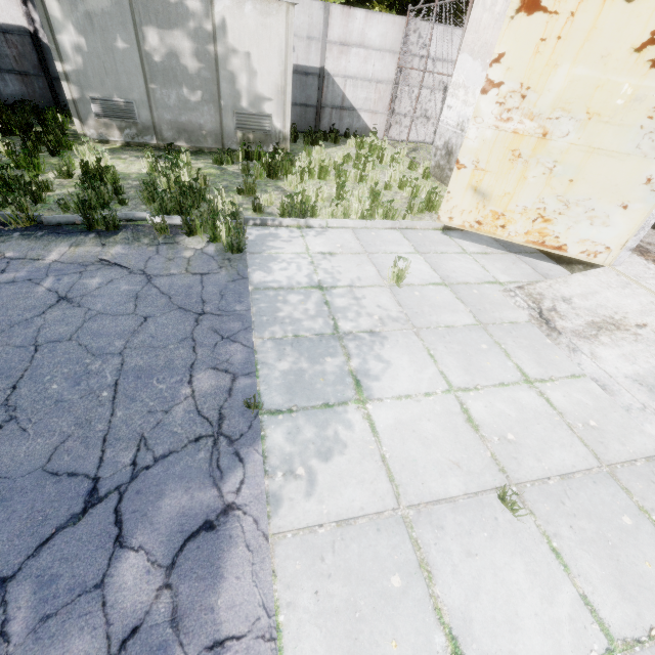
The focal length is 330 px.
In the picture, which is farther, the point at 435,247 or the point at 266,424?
the point at 435,247

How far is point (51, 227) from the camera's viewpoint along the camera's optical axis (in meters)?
5.04

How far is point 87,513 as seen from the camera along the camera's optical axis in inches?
87.1

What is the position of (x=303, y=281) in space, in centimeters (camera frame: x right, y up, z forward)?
(-35, 65, 470)

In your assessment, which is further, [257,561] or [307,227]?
[307,227]

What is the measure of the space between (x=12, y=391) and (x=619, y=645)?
4.80 metres

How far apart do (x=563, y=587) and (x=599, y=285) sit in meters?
4.54

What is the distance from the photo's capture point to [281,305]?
4219mm

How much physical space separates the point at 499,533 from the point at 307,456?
1534mm

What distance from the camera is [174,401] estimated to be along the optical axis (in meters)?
2.95

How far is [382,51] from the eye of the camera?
11742mm

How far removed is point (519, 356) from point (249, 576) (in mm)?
3637

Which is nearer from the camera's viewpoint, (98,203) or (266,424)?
(266,424)

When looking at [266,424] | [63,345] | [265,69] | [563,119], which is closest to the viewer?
[266,424]

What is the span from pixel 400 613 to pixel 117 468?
219cm

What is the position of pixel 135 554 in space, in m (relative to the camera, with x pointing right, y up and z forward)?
(-1.21, -1.43, 2.07)

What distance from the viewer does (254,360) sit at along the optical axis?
135 inches

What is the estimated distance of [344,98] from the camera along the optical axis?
12.4 metres

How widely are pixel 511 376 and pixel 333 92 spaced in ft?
41.8

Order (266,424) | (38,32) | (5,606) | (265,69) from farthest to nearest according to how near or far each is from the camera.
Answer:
(38,32)
(265,69)
(266,424)
(5,606)

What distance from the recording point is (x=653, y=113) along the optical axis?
4.18m

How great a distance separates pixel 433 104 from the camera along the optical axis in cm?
1323

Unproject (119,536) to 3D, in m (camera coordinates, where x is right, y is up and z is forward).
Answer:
(-1.36, -1.36, 2.13)
